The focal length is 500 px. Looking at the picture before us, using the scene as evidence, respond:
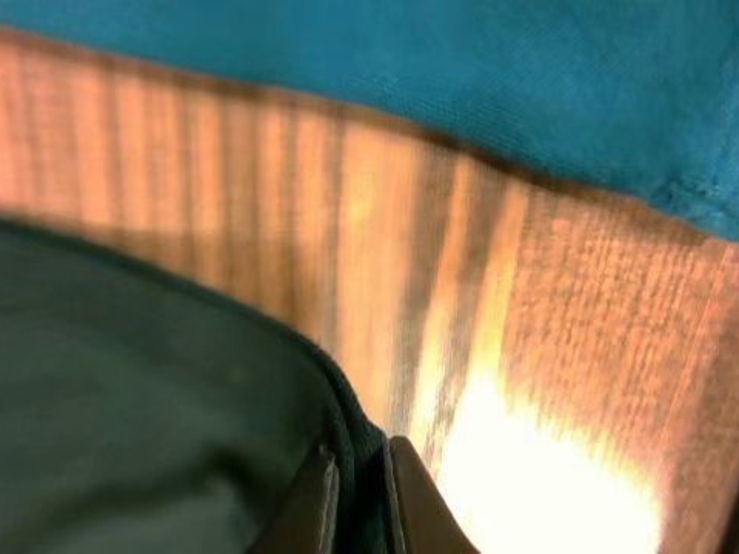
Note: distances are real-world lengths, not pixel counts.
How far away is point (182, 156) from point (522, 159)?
72 mm

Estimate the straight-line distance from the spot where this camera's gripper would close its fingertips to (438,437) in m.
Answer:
0.04

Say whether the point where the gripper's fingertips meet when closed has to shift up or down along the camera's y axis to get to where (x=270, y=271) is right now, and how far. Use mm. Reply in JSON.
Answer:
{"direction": "up", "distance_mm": 36}

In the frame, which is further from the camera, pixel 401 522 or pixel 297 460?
pixel 297 460

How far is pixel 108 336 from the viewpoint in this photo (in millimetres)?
118

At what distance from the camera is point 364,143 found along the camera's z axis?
0.352ft

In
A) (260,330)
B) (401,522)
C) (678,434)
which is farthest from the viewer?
(678,434)

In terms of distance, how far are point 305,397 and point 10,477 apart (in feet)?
0.27

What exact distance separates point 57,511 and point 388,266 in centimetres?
11.1

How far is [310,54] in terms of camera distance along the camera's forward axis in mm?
96

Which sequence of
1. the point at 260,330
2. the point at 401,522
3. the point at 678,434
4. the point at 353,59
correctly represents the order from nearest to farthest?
the point at 401,522
the point at 353,59
the point at 260,330
the point at 678,434

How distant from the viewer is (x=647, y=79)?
101mm

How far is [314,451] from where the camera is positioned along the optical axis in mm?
83

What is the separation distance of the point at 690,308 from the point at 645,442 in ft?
0.13

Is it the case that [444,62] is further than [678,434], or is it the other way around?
[678,434]

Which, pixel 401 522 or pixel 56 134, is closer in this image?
pixel 401 522

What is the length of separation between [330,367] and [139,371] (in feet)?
0.15

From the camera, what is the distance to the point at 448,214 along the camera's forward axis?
11.4 cm

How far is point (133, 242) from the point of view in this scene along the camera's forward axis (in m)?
0.11

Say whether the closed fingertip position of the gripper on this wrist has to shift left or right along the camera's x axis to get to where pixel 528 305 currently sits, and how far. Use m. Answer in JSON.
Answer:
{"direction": "right", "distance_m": 0.039}

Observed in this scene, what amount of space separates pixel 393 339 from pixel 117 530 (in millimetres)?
92

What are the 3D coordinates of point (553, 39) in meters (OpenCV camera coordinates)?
(0.037, -0.048, 0.099)

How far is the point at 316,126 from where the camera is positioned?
0.346 feet

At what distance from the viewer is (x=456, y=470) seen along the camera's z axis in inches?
5.44

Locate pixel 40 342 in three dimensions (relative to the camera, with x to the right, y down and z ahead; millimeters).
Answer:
(-78, 15, 117)

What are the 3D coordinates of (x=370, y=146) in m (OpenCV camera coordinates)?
(0.000, -0.028, 0.108)

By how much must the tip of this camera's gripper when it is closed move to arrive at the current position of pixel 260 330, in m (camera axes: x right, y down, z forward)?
(-0.026, -0.022, 0.024)
